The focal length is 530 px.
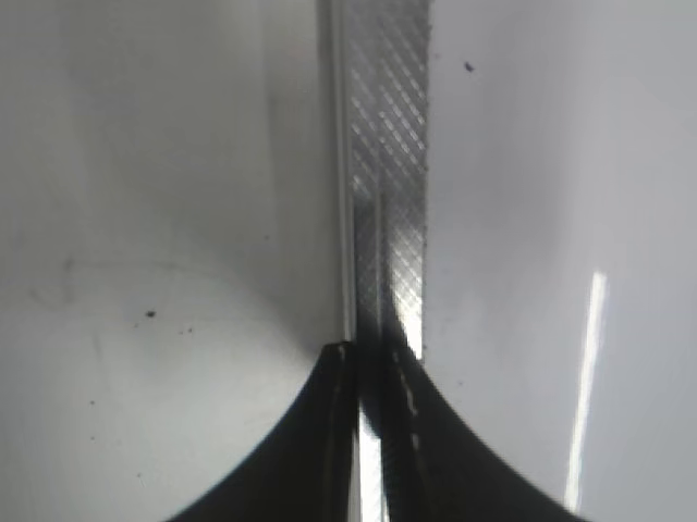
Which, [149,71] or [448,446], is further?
[149,71]

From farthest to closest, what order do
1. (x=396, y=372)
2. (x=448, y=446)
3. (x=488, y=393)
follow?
(x=488, y=393), (x=396, y=372), (x=448, y=446)

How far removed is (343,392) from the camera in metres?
0.096

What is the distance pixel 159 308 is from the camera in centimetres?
11.5

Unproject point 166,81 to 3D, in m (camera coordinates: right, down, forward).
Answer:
(-0.035, -0.031, 0.103)

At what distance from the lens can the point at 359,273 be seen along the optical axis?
0.108 meters

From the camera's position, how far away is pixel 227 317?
0.118 metres

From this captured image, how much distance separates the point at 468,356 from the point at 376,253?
0.037m

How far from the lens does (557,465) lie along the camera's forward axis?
14.1 cm

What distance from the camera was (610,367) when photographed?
5.23 inches

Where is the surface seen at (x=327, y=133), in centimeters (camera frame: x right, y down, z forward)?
(-0.4, -2.1, 10.3)

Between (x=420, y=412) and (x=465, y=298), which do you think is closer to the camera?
(x=420, y=412)

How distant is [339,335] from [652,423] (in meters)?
0.090

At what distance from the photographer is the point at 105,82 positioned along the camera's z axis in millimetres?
101

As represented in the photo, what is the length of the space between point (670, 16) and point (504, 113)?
0.041m

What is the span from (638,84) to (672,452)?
10.3cm

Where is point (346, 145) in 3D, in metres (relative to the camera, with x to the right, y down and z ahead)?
(0.000, -0.019, 0.101)

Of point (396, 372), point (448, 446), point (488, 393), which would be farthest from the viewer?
point (488, 393)

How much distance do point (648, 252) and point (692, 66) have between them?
0.135 feet

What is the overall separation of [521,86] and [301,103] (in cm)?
4.4

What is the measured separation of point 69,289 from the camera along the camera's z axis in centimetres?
11.0

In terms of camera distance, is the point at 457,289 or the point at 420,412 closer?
the point at 420,412

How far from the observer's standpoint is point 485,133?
10.7 cm
